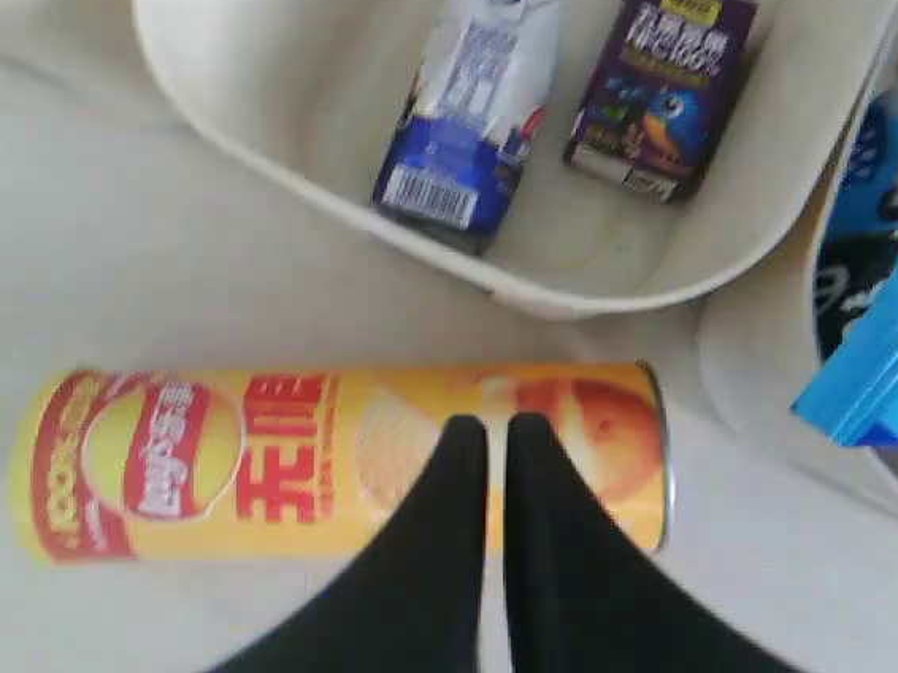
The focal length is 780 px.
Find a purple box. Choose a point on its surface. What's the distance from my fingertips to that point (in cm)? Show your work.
Where the fingertips would meet: pixel (501, 469), depth: about 12.0 cm
Purple box: pixel (660, 94), depth: about 29.1 cm
Forward = object depth - fingertip depth = 29.1 - 12.0 = 17.1 cm
Right of the fingertips: about 5.9 cm
Down from the fingertips: about -9.4 cm
Straight-line distance = sqrt(forward^2 + right^2 + down^2) = sqrt(17.1^2 + 5.9^2 + (-9.4)^2) = 20.4 cm
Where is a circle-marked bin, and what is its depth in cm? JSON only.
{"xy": [283, 23], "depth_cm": 27.4}
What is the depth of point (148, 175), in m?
0.337
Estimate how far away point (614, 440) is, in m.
0.252
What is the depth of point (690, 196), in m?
0.316
